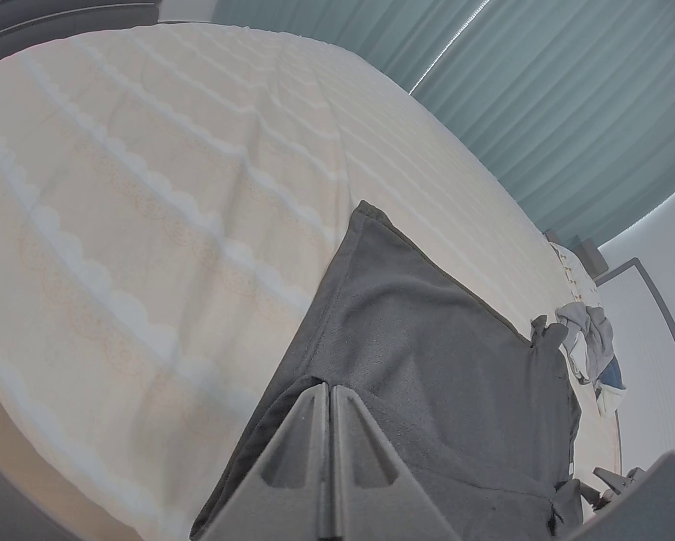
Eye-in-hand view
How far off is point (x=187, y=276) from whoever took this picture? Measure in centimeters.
13.4 cm
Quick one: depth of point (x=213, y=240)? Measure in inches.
6.1 in
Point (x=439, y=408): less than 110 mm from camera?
no
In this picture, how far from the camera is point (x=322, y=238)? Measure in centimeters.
21.5 cm
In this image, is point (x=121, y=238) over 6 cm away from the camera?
yes
